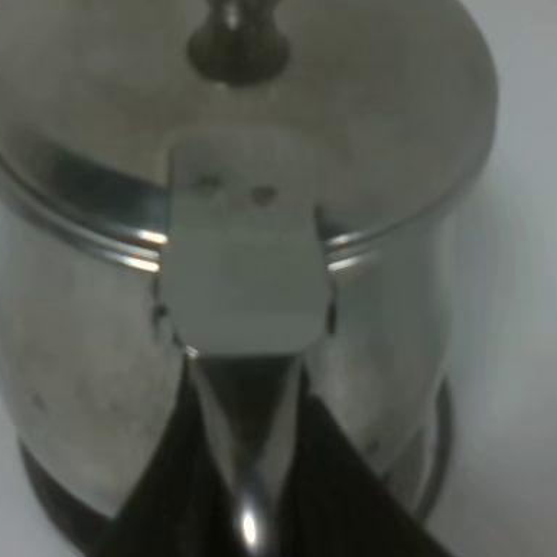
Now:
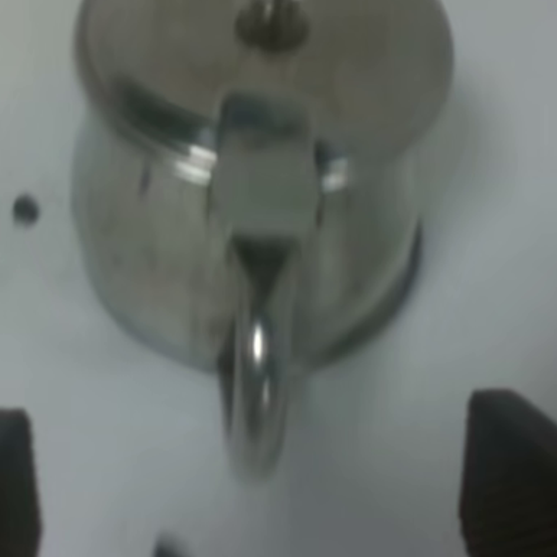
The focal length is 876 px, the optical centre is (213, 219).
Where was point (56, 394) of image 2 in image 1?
out of view
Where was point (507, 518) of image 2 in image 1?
on the gripper
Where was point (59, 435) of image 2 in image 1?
out of view
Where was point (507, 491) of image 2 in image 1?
on the gripper
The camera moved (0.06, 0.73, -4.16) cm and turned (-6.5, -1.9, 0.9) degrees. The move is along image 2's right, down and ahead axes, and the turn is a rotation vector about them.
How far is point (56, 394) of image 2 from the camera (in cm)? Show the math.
In image 1: out of view, so can't triangulate
Depth ≈ 23.1 cm
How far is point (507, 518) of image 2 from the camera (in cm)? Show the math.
In image 1: it moves with the camera, so can't triangulate
Depth ≈ 10.3 cm
